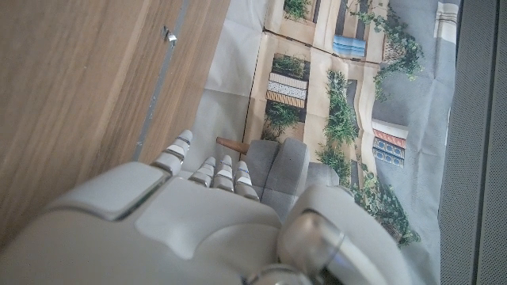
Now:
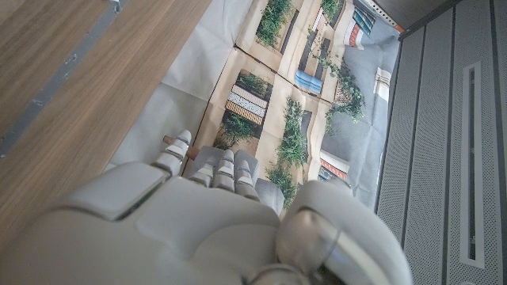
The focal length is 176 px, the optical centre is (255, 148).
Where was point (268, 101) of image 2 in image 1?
[308, 80]
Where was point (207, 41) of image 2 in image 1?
[237, 34]
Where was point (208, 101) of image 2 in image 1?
[249, 96]
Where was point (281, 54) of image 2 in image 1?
[314, 23]
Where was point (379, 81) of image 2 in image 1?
[441, 21]
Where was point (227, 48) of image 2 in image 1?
[257, 35]
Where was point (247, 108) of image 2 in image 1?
[287, 93]
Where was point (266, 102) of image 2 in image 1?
[306, 82]
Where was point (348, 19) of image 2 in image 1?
out of view
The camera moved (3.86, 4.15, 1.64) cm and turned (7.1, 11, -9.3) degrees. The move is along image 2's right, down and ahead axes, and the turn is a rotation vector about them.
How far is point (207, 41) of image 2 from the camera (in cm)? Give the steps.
Same point in image 1: (237, 34)
Lens distortion: small, but non-square pixels can throw off triangulation
Depth ≈ 57.9 cm
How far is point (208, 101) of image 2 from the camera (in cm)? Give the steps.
Same point in image 1: (249, 96)
Lens distortion: small
Corrected for the turn = (249, 96) rotated by (-7.1, -11, 9.3) degrees = (222, 115)
Shift in x = 222 − 208 = 14 px
Pixels from centre = 222 − 255 = -33 px
Depth = (focal length × move right − pixels from centre × move ahead) ÷ shift = (176 × 3.86 − (-33) × 1.64) ÷ 14 = (679.36 − (-54.12)) ÷ 14 = 733.48 ÷ 14 = 52.4 cm
